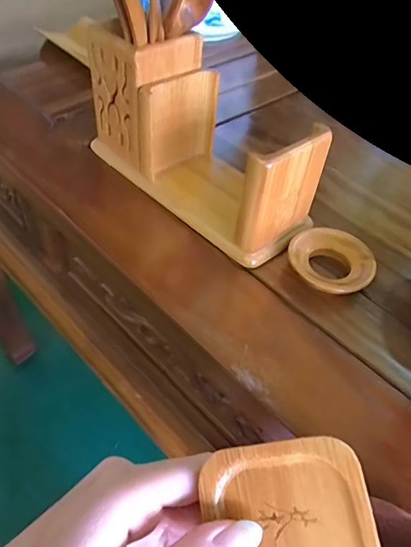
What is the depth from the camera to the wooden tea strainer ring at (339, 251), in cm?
30.4
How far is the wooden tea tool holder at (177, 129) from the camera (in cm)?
32.7
